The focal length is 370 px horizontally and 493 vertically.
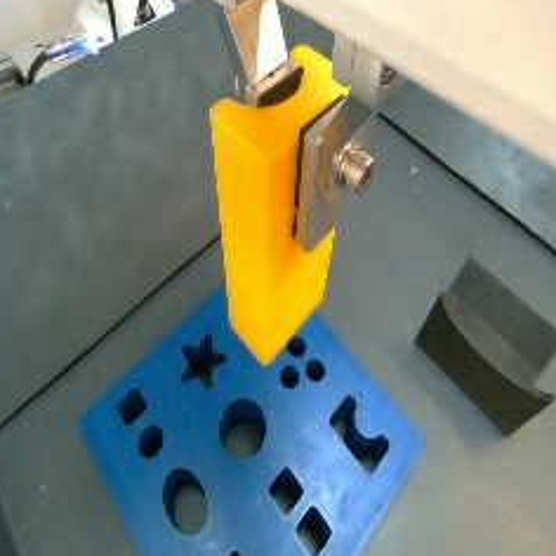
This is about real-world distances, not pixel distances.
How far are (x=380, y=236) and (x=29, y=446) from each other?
456 millimetres

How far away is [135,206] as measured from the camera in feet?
1.366

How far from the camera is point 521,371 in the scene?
42.4 centimetres

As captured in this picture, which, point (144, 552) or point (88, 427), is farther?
point (88, 427)

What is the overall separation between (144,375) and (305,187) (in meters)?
0.284

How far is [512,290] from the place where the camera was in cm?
43.6

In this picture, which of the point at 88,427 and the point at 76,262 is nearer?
the point at 88,427

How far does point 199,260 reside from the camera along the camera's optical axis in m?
0.481

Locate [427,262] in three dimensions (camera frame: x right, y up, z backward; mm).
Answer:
(200, 15, -498)

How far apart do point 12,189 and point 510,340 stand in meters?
0.537

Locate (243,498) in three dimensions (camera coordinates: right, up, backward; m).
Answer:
(-0.029, -0.140, -0.311)

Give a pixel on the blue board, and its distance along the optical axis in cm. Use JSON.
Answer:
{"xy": [352, 507], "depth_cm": 31.2}

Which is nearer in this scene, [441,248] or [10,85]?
[441,248]

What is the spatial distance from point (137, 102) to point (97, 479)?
297mm

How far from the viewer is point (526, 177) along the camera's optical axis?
0.524 m

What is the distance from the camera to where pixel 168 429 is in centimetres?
33.2

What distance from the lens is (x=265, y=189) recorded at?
0.398 feet

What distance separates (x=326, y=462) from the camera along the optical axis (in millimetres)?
327
